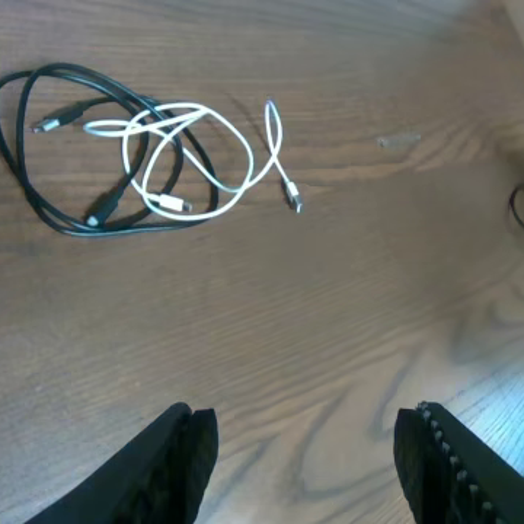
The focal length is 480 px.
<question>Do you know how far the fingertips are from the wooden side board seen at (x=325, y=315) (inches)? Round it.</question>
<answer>13</answer>
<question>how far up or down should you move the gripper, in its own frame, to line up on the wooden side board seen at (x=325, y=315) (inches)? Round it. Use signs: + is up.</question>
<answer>-6</answer>
